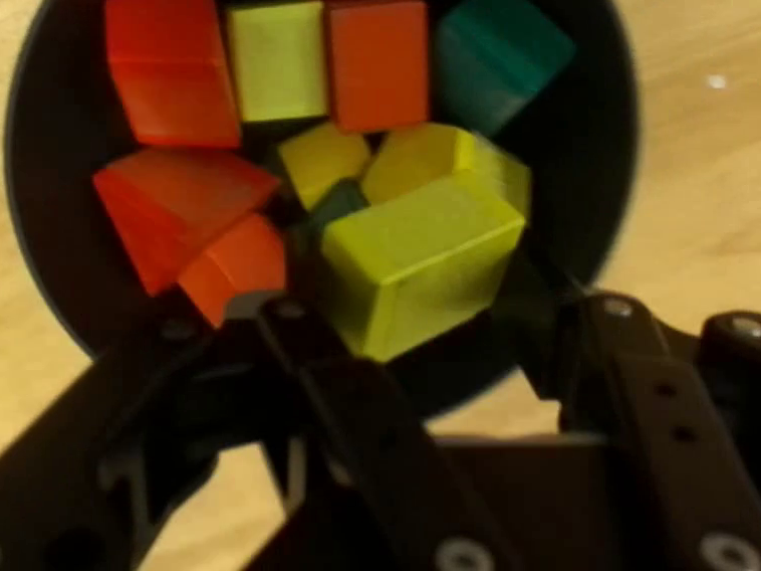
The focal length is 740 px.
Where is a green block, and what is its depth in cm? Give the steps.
Pixel: (503, 53)
Edges: (448, 12), (534, 99)
Apparent size = √((534 - 448)² + (99 - 12)²) = 122 px
True size ≈ 3.5 cm
Distance = focal length · true size / apparent size = 740 · 3.5 / 122 = 21.2 cm
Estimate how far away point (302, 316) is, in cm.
12.3
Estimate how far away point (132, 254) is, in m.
0.224
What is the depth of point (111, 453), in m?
0.091
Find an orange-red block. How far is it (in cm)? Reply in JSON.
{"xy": [242, 260], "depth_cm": 21.5}
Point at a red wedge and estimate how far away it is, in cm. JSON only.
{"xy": [177, 199], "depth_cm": 21.9}
